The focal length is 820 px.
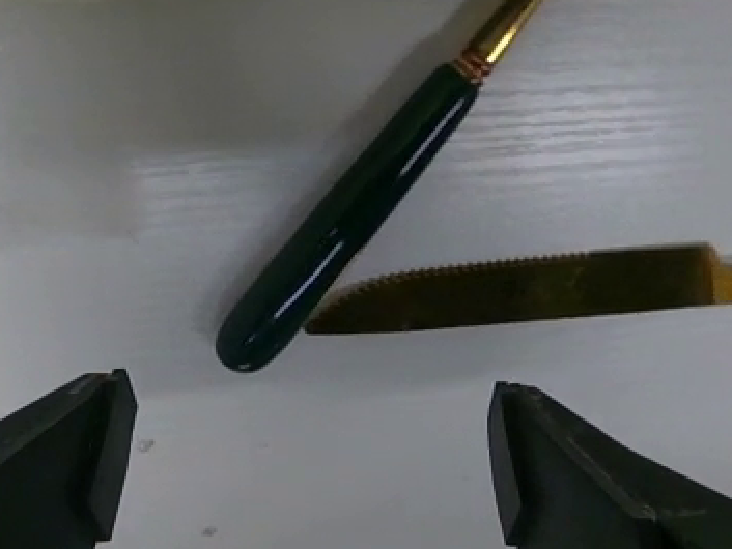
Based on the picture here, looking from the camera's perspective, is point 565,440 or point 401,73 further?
point 401,73

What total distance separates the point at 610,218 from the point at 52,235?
126 mm

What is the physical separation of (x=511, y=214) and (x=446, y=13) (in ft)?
0.163

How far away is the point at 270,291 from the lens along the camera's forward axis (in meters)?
0.180

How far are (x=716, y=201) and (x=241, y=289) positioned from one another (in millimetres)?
115

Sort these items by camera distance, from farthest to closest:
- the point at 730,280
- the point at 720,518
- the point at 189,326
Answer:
the point at 730,280
the point at 189,326
the point at 720,518

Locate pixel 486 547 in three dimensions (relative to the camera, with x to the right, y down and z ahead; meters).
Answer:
(0.038, 0.087, 0.256)

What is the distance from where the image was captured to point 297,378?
20.2cm

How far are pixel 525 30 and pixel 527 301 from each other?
0.066 metres

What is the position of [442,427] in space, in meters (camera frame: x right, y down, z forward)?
(0.021, 0.042, 0.222)

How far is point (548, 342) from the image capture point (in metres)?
0.213

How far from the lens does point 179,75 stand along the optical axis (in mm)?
155

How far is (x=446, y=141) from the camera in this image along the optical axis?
175 mm

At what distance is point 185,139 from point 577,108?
3.26 inches

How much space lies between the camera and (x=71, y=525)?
12.6cm

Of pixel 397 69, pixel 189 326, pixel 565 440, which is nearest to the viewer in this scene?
pixel 565 440

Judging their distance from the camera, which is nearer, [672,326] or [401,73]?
[401,73]

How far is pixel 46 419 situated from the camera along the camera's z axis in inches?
4.68

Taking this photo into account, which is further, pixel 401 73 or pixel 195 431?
pixel 195 431

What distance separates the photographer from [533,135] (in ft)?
0.584

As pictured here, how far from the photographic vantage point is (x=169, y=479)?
0.695ft

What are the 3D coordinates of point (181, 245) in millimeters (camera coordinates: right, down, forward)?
(-40, -6, 175)

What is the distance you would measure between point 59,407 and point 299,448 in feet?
0.322
